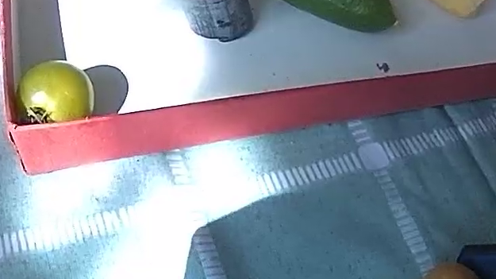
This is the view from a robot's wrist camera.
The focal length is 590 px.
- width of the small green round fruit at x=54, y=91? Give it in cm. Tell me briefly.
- About 3.3 centimeters across.
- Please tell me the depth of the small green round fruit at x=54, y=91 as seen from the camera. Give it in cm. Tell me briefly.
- I'd estimate 24.6 centimeters.
